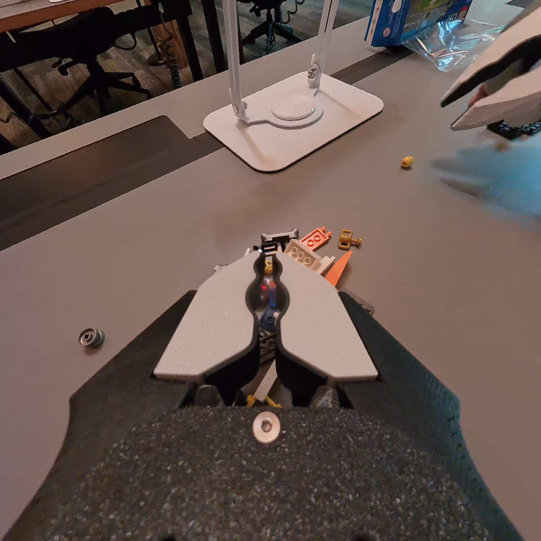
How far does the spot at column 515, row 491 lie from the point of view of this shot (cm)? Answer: Around 12.9 centimeters
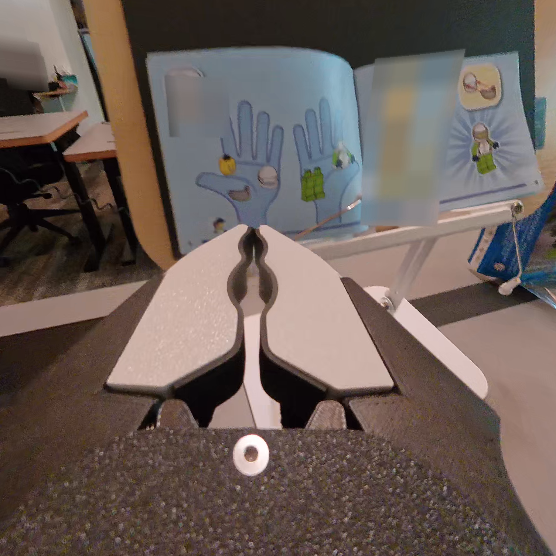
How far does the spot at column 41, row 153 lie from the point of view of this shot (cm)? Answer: Around 124.4 centimeters
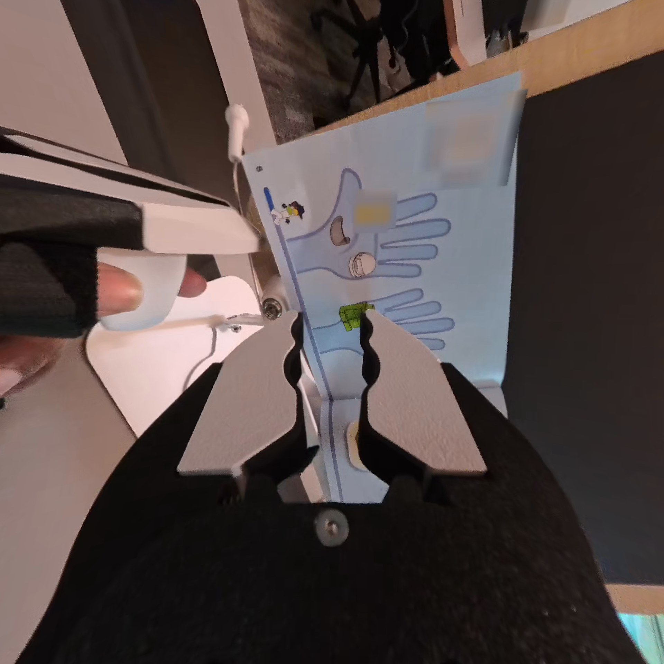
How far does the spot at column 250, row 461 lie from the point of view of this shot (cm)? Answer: Around 6.4 centimeters
